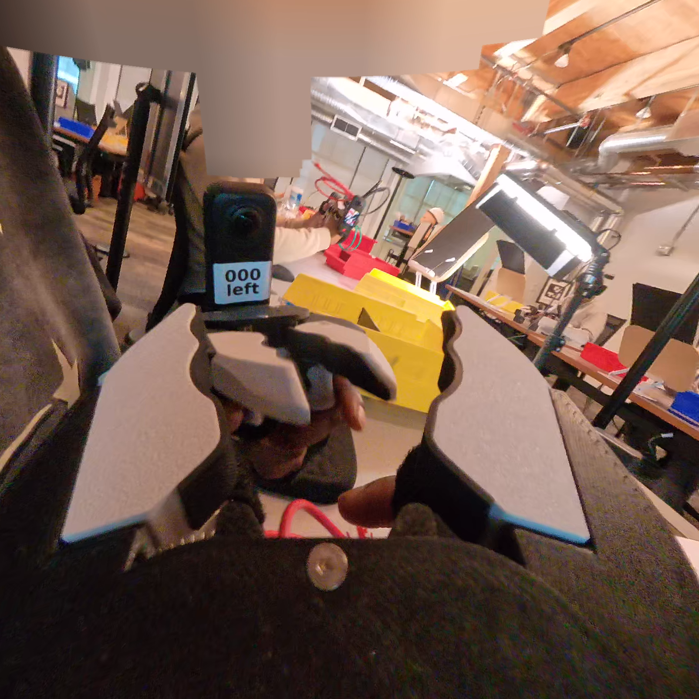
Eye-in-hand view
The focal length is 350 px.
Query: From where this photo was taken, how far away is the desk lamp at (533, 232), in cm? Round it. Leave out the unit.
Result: 85
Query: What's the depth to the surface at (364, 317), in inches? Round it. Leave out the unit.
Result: 25
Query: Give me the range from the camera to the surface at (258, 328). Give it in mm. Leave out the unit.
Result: 203
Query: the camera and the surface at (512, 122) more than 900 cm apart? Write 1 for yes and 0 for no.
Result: 0
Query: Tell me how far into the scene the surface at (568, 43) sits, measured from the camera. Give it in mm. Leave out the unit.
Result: 3573
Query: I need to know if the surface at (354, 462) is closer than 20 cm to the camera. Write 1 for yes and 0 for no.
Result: 0
